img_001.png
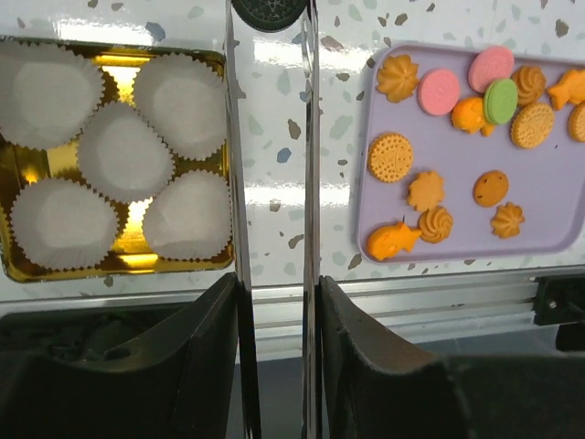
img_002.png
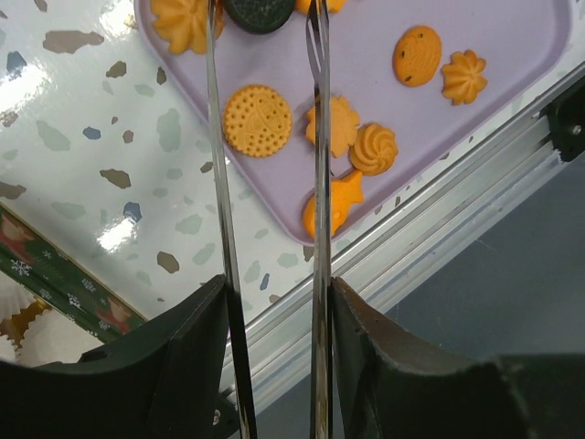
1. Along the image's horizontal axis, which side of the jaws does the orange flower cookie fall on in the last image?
right
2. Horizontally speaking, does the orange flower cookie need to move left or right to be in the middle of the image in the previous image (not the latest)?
left
